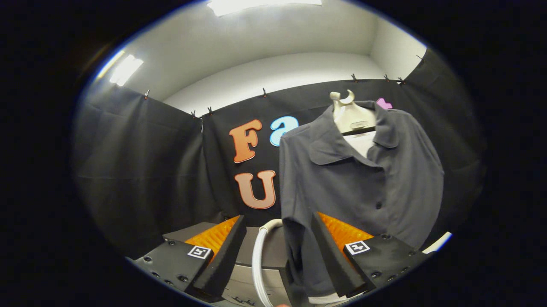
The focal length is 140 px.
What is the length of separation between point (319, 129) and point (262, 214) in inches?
33.49

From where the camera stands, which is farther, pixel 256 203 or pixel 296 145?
pixel 256 203

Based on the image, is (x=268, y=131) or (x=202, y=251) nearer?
(x=202, y=251)

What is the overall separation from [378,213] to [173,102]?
321.6 centimetres

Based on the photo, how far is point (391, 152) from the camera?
0.831 feet

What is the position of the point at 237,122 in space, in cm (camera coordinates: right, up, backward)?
(-33.2, 36.1, -111.7)

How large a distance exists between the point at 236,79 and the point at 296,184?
221.1cm

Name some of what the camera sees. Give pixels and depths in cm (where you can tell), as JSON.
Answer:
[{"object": "dark grey short-sleeved button shirt", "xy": [363, 179], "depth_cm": 26.2}, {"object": "cream plastic hanger", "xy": [349, 115]}, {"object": "grey bench", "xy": [252, 273]}, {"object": "white curved hose", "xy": [259, 256], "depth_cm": 31.2}]

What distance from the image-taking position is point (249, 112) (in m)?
1.119

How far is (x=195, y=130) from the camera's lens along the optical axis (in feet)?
3.657

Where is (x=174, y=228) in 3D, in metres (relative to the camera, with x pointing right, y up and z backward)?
(-0.680, -0.528, -0.624)

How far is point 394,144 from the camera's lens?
25.1 centimetres

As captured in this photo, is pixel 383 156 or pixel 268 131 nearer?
pixel 383 156

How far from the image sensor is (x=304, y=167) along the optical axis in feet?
1.011

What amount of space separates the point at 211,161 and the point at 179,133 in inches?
15.62

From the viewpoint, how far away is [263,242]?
1.354 ft

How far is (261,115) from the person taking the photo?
1.089 m

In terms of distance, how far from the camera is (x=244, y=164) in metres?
1.038
